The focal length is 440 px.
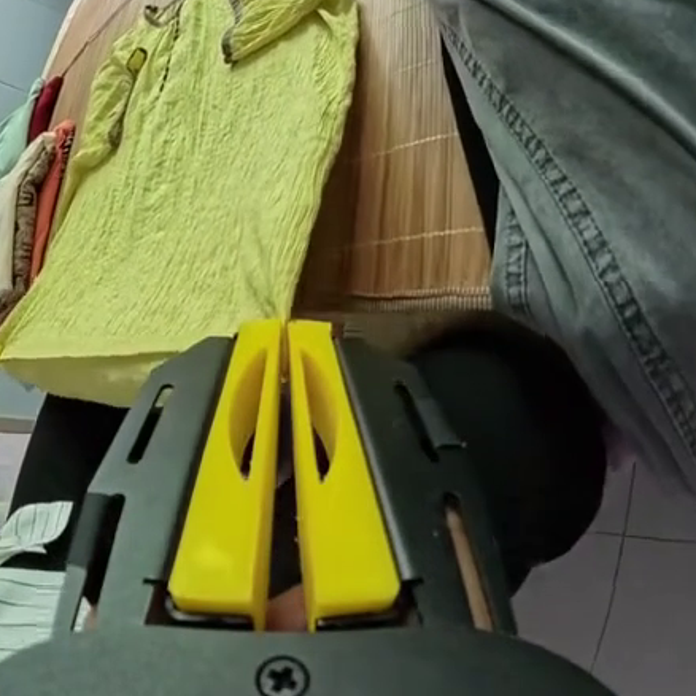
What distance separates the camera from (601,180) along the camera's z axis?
173 millimetres

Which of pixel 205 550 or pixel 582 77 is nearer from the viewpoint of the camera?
pixel 205 550

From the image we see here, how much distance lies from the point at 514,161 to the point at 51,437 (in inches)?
24.43

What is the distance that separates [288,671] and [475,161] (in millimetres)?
266

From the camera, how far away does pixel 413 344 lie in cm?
30.6

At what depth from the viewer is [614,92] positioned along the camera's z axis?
15.2cm

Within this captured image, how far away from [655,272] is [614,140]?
5.8 centimetres

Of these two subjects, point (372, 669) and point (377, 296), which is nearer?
point (372, 669)

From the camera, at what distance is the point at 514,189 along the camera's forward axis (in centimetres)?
21.6

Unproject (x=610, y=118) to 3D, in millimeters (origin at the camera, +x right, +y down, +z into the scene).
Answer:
(115, -97, 159)

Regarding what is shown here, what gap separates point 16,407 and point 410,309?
7.088ft

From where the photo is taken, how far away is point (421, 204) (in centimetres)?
27.2

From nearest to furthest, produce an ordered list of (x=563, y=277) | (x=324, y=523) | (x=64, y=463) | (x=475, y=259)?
(x=324, y=523), (x=563, y=277), (x=475, y=259), (x=64, y=463)

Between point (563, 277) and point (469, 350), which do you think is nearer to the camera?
point (563, 277)

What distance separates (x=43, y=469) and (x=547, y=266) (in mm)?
609

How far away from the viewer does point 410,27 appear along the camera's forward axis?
0.977 ft

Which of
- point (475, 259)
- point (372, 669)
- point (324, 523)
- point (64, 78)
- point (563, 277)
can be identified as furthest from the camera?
point (64, 78)

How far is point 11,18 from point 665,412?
276.7 cm

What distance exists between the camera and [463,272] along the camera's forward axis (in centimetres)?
24.8

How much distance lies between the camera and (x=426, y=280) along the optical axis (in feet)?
0.859

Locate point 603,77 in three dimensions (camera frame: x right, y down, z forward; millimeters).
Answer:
(112, -113, 152)

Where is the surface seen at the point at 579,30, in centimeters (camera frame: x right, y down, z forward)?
(10.9, -14.1, 15.8)

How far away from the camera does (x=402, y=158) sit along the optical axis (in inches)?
11.26
